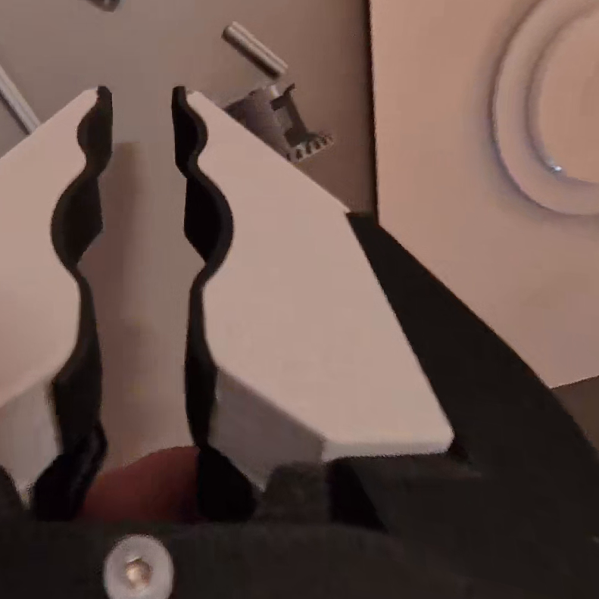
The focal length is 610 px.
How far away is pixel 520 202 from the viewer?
24.4 centimetres

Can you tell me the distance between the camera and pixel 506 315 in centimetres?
26.1

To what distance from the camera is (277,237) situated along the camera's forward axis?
92 millimetres

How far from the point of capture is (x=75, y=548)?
0.054 meters

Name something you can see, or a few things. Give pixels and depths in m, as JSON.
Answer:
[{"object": "white rounded plate", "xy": [550, 54], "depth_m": 0.215}]

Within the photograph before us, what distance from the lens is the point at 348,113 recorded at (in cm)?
20.4

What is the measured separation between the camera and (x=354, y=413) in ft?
0.244
